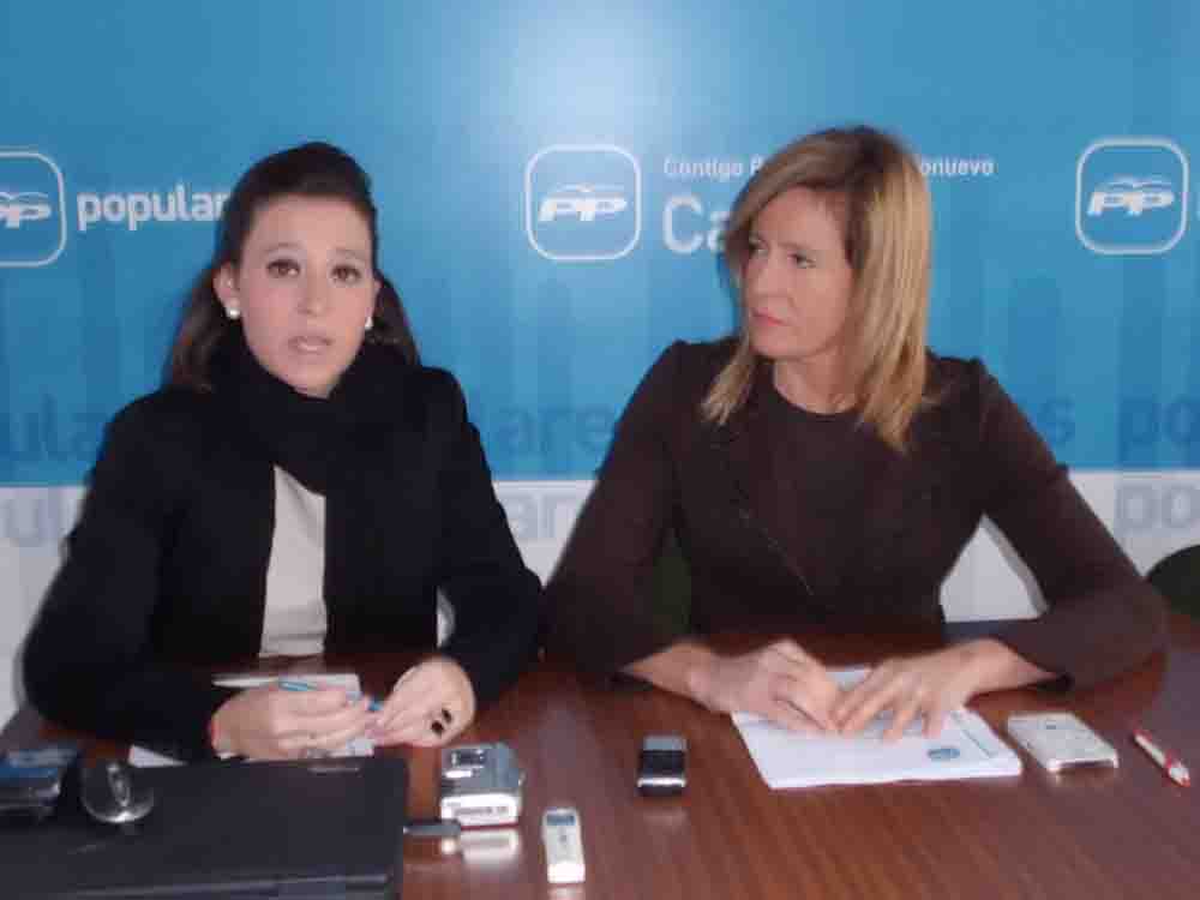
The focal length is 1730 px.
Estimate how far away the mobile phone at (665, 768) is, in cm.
142.6
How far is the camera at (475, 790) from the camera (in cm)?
137.2
